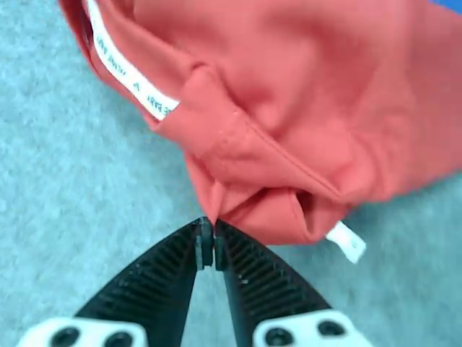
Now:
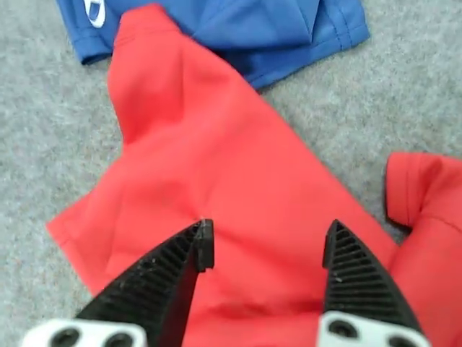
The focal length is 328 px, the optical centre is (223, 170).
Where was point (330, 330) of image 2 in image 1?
on the gripper
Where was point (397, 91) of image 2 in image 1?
out of view
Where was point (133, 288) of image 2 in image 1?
on the gripper
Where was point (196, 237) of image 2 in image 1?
on the gripper
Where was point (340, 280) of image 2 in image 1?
on the gripper
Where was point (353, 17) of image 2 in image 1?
out of view
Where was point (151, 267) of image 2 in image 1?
on the gripper
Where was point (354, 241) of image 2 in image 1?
on the gripper
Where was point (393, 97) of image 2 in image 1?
out of view
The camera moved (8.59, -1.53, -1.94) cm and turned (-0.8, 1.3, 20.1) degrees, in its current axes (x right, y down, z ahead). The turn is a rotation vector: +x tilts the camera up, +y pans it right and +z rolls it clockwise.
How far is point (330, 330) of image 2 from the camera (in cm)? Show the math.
In image 1: it moves with the camera, so can't triangulate
Depth ≈ 7.4 cm
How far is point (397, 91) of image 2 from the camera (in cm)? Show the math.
In image 1: out of view, so can't triangulate
Depth ≈ 19.9 cm
